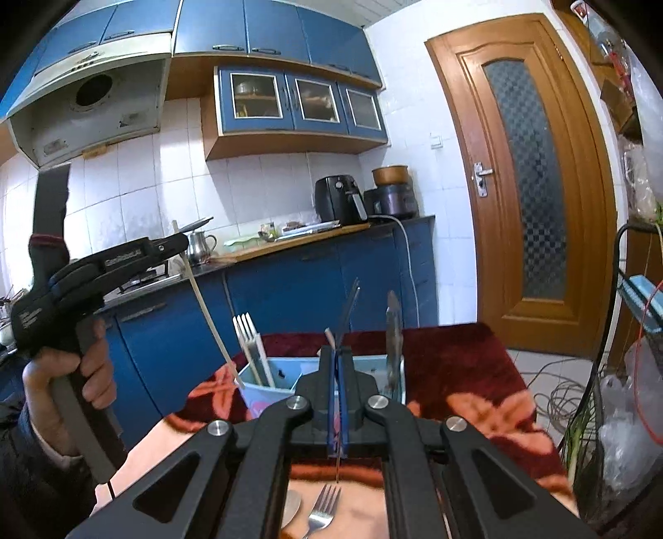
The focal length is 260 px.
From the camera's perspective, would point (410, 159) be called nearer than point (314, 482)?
No

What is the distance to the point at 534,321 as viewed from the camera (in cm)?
103.7

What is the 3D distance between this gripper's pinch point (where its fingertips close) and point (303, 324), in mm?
846

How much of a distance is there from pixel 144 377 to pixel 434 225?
5.400 feet

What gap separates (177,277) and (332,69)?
4.436ft

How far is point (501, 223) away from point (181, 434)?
1.453 metres

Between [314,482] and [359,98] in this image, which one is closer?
[314,482]

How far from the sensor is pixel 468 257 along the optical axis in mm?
1354

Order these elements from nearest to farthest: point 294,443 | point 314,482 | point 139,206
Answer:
1. point 294,443
2. point 314,482
3. point 139,206

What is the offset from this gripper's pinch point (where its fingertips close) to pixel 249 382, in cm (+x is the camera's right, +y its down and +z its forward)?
(-10.7, 8.5, 17.0)

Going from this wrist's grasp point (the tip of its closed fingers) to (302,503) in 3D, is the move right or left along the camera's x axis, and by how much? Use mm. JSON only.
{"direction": "left", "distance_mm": 33}

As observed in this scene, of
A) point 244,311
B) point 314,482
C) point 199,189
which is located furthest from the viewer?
point 199,189

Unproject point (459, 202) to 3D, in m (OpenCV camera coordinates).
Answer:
(0.737, -0.491, 1.283)

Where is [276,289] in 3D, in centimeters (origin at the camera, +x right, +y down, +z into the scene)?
(-19.4, 0.6, 87.4)

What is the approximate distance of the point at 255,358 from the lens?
31.9 centimetres

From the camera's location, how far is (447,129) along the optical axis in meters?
1.152

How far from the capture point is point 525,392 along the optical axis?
0.857 ft

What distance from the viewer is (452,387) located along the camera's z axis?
1.079ft

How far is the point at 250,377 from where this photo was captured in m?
0.303

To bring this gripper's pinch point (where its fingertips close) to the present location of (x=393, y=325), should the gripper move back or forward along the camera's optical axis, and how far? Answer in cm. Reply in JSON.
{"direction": "forward", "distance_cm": 12.5}

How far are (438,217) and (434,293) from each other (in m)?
0.493

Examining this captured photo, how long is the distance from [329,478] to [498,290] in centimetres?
133.2

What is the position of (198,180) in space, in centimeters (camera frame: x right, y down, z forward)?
(-68.3, -54.3, 108.3)

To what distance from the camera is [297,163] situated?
141.8cm

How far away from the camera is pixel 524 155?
848 millimetres

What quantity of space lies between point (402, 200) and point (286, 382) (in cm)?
130.3

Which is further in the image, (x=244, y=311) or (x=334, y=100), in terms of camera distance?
(x=334, y=100)
